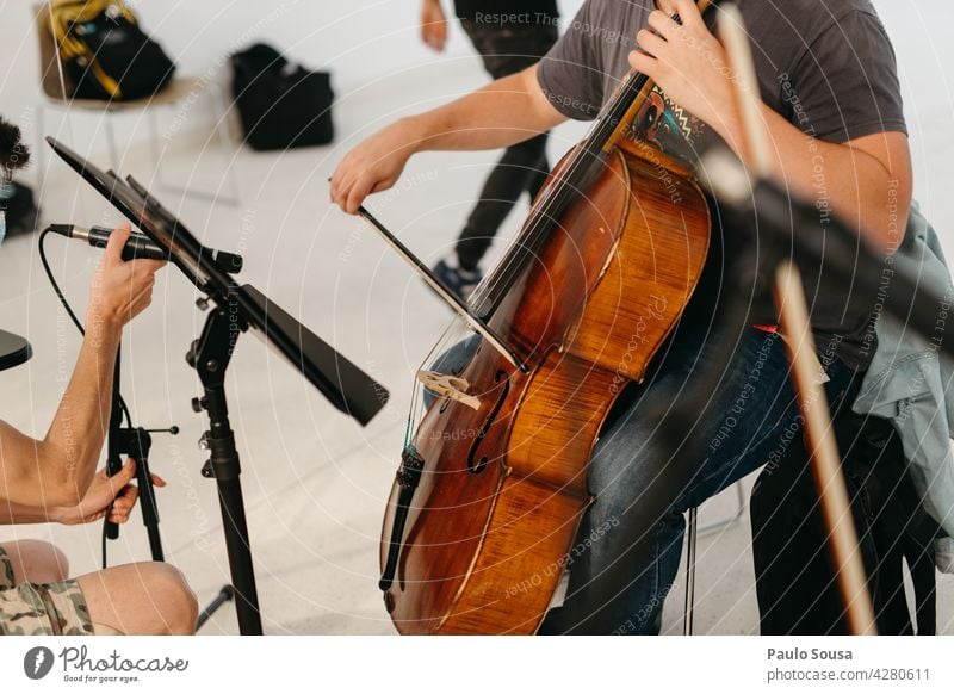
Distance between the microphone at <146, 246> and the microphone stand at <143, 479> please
~0.4 meters.

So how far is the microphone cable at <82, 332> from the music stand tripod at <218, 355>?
~0.3 meters.

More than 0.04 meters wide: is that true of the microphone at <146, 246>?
No.

